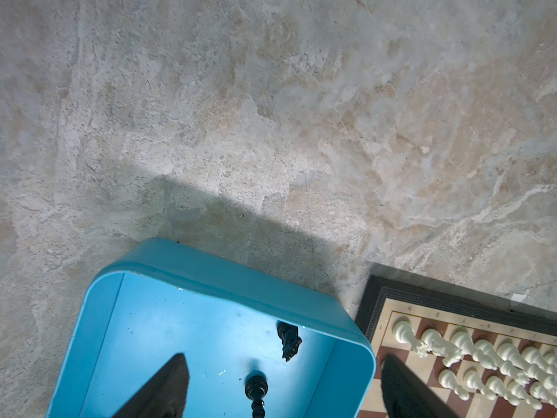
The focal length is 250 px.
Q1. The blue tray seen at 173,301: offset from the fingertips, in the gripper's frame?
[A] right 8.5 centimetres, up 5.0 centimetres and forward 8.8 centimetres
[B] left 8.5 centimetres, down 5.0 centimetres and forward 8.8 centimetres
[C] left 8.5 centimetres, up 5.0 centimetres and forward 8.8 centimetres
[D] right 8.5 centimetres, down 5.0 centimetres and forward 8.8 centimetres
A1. B

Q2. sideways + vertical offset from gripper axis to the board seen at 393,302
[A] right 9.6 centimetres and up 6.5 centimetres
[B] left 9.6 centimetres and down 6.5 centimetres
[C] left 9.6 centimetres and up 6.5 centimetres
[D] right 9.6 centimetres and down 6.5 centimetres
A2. D

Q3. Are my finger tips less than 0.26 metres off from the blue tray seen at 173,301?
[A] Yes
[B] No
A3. A

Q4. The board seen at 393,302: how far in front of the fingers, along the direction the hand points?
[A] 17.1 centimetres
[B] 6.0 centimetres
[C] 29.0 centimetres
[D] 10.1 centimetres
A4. D

